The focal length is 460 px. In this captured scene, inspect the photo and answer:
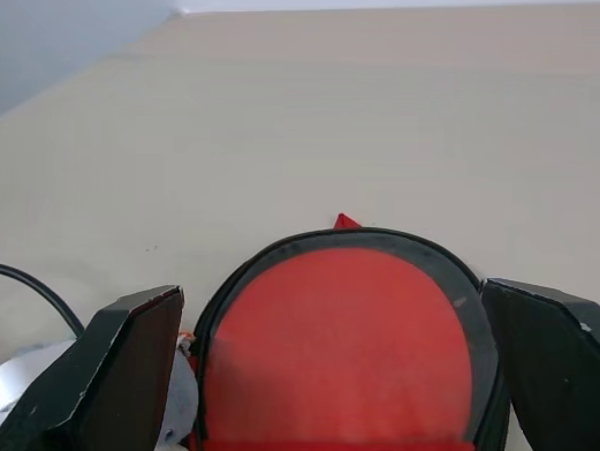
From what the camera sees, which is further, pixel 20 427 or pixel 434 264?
pixel 434 264

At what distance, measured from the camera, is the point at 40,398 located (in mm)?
58

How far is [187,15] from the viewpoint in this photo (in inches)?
29.60

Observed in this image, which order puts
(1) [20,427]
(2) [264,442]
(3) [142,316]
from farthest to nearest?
(2) [264,442] > (3) [142,316] > (1) [20,427]

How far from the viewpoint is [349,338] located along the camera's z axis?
24.8cm

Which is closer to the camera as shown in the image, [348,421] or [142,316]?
[142,316]

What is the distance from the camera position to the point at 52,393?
58 millimetres

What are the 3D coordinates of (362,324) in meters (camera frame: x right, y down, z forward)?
(0.035, 0.055, 0.253)

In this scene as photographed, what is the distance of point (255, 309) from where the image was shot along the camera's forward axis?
0.882 ft

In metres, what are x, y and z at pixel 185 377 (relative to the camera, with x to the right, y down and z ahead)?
(-0.051, 0.068, 0.198)

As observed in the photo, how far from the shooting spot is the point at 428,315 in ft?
0.82

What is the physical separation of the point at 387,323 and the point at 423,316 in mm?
20

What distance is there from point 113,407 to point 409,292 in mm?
218

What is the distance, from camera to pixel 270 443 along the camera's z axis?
21.3cm

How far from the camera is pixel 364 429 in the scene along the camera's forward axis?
21.1 centimetres

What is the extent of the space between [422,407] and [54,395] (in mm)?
192

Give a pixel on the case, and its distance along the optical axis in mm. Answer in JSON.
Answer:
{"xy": [341, 351], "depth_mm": 244}
